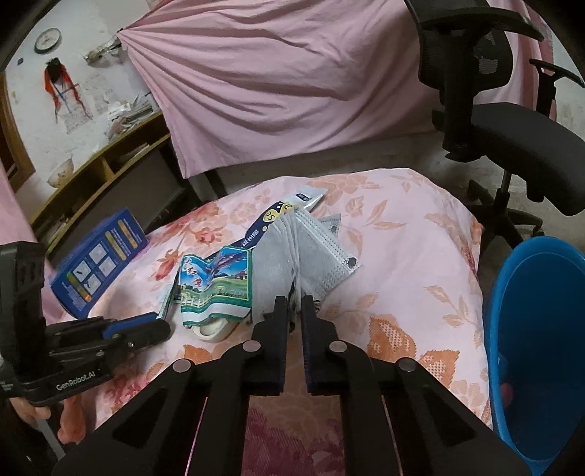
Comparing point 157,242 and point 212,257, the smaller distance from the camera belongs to point 212,257.
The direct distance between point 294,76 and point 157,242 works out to 78.9 cm.
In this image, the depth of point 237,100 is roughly 82.1 cm.
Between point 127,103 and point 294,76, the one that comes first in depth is point 294,76.
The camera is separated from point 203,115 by 89.7 cm.
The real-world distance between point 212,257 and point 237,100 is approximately 89.9 cm.
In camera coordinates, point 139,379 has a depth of 12.6 cm.
